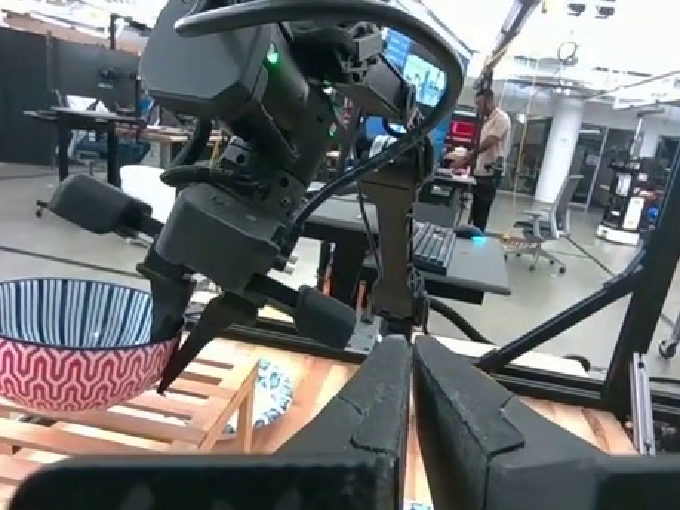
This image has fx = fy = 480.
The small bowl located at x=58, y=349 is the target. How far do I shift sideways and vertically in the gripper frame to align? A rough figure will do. It's 17 centimeters to the left and 6 centimeters down in the gripper's frame.
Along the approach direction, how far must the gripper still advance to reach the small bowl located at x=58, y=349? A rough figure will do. 12 centimeters in the pointing direction.
